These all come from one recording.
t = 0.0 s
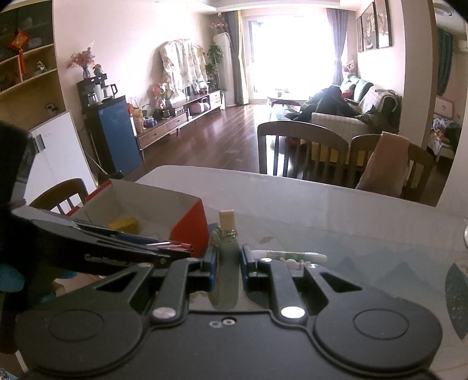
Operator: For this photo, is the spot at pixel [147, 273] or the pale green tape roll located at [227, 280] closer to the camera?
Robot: the spot at pixel [147, 273]
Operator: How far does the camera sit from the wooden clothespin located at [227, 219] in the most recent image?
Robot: 0.14 m
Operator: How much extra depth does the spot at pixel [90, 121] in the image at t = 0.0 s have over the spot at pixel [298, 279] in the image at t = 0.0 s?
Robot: 1.85 m
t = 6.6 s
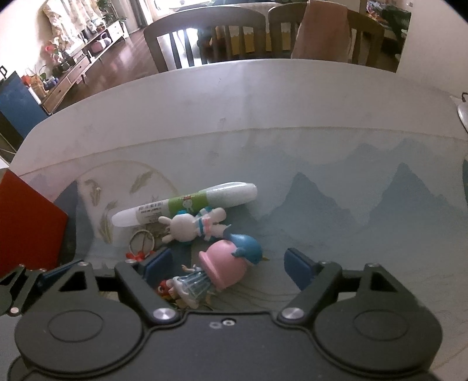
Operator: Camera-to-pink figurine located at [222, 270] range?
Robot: 0.15 m
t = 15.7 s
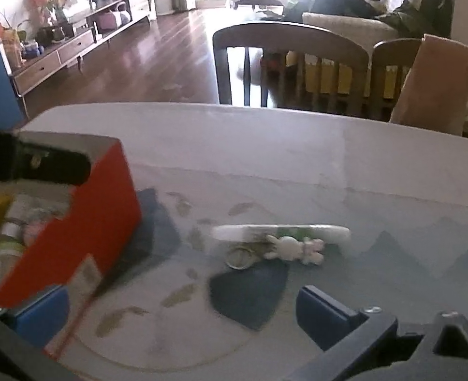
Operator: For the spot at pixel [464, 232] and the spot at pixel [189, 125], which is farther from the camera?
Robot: the spot at pixel [189, 125]
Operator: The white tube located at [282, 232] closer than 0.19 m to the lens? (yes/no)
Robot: no
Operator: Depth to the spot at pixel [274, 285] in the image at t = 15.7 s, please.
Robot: 0.34 m
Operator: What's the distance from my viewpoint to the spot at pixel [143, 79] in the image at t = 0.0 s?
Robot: 2.66 m
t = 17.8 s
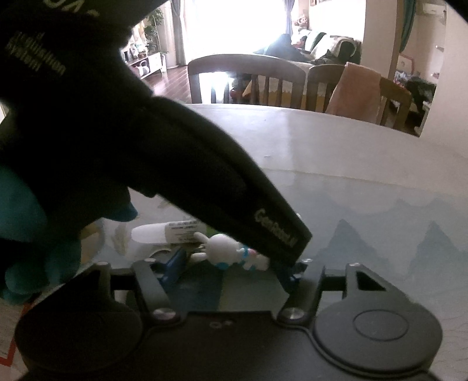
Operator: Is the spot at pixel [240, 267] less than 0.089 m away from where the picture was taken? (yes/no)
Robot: no
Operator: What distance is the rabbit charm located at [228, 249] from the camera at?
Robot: 0.15 m
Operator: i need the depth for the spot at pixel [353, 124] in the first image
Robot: 1.51 m
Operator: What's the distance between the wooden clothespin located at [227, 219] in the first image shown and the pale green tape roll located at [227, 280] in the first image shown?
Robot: 0.04 m
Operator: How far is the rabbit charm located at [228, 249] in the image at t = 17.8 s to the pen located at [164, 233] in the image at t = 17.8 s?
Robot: 0.06 m
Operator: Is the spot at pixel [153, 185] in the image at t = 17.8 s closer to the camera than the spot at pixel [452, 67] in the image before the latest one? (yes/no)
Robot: yes
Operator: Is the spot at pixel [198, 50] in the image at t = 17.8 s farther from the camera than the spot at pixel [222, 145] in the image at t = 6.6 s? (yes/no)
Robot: yes
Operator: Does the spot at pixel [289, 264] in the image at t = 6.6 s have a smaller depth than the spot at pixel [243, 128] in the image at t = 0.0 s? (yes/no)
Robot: yes
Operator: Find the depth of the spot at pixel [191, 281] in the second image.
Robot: 0.15 m
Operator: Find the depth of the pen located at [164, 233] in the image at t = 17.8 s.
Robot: 0.18 m
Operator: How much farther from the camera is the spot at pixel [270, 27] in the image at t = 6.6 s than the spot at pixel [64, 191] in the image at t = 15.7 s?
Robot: 0.12 m
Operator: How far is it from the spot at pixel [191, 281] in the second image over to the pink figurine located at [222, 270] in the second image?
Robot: 0.03 m
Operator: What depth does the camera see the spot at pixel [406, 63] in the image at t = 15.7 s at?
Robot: 0.88 m
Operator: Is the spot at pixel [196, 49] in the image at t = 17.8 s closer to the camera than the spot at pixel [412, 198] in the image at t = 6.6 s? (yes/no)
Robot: no
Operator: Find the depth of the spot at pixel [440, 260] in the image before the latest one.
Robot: 0.35 m
